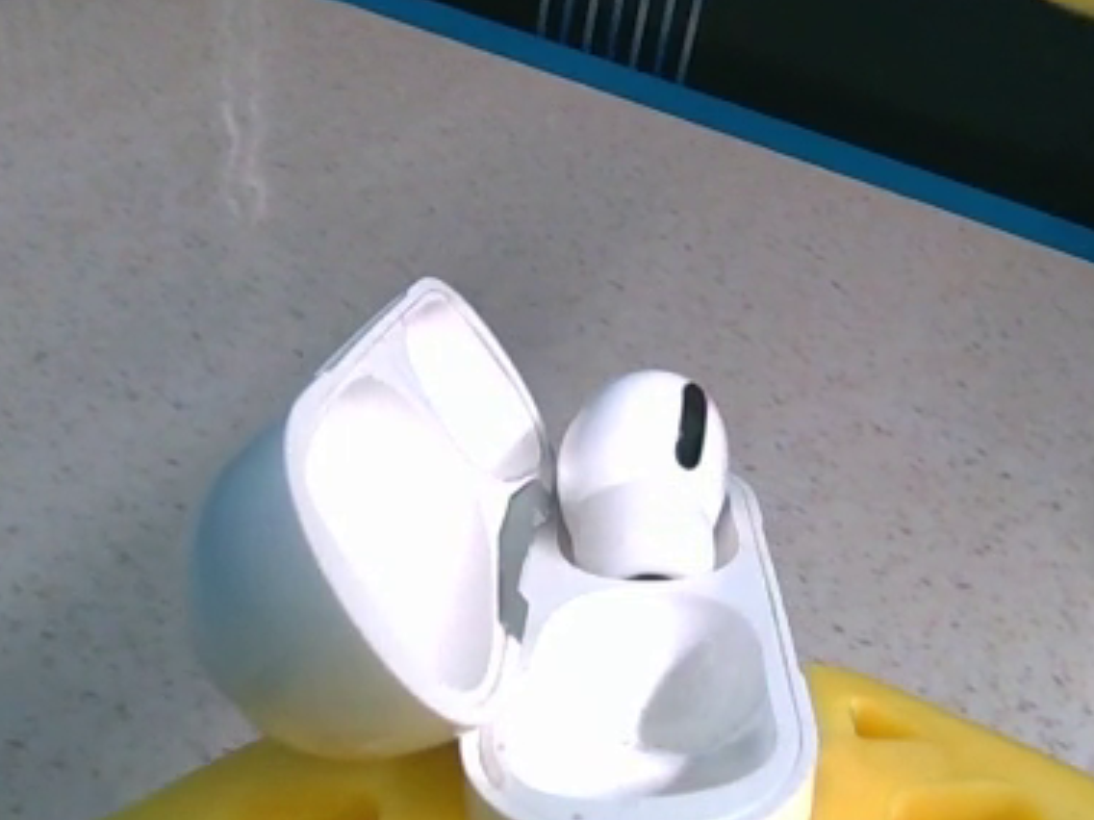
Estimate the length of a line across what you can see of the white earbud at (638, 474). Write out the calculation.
Actual span ≈ 1.4 cm
Edge pixels: (558, 474), (725, 474)
Span in the image = 725 − 558 = 167 px
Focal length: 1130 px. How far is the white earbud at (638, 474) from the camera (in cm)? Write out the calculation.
Distance from the camera = focal length × actual span / span in the image = 1130 × 1.4 / 167 = 9.5 cm
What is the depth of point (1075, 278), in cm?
63.6
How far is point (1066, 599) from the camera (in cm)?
42.9
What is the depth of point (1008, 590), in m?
0.43
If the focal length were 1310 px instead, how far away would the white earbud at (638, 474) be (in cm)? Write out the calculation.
Distance from the camera = focal length × actual span / span in the image = 1310 × 1.4 / 167 = 11.0 cm
